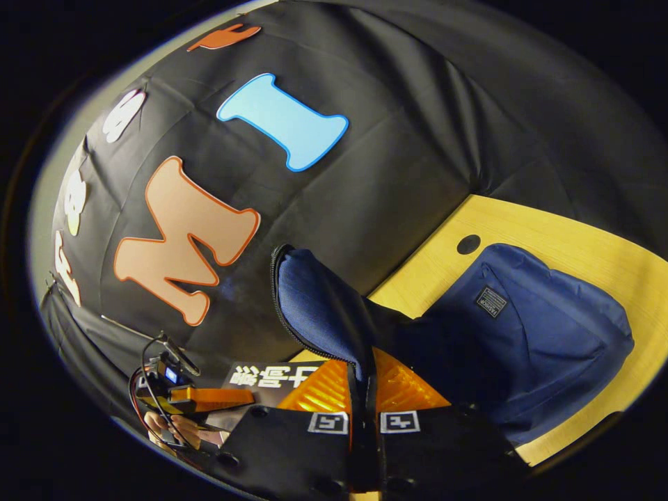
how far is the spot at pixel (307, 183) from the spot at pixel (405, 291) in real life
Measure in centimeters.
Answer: 34.9
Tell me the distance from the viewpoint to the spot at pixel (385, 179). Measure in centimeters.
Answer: 46.8
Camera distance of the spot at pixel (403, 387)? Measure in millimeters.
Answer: 84
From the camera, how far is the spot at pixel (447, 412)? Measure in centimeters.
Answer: 5.4
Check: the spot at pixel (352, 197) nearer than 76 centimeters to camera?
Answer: Yes
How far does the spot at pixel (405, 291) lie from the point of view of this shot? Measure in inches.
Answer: 18.9
